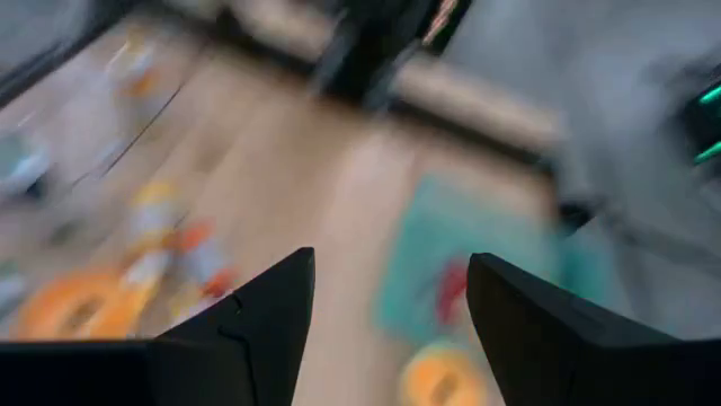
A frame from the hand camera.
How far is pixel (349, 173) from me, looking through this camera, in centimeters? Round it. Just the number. 50
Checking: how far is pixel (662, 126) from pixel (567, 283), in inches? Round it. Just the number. 124
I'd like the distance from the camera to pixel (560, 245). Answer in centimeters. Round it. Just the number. 48
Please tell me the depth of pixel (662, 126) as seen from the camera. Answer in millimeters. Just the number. 2776
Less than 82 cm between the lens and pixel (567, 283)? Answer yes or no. Yes.
